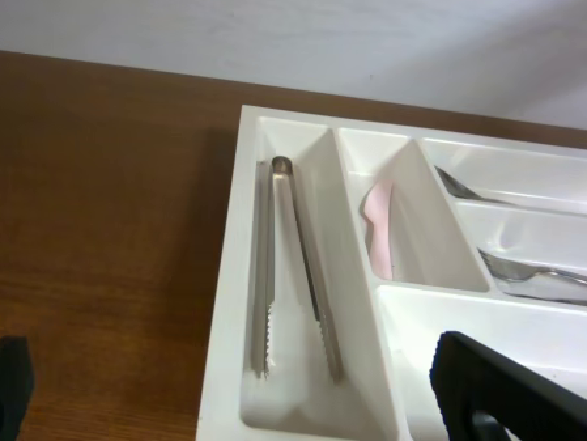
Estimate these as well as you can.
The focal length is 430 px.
If you want to line up with the pale pink utensil, is it a left or a right move? Reply in plain English.
Going by the photo, right.
Determine how far the end effector tips are from the tray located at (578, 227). Reply in plain English.
roughly 14 in
What's the distance from my viewpoint to the pale pink utensil? Reply in plain English.
Maybe 15 in.
